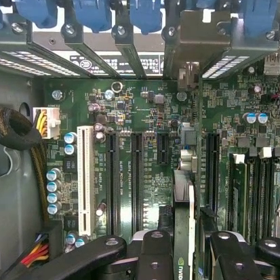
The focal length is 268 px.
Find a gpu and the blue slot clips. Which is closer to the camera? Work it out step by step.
Gpu: at (186, 237), depth: about 13.9 cm
Blue slot clips: at (139, 6), depth: about 9.3 cm
Compare the depths: 9.3 < 13.9
Closer to the camera: blue slot clips
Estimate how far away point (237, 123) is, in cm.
22.2
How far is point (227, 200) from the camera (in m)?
0.225
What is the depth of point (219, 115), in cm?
22.1
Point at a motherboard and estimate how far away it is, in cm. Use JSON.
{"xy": [262, 121], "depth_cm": 22.1}
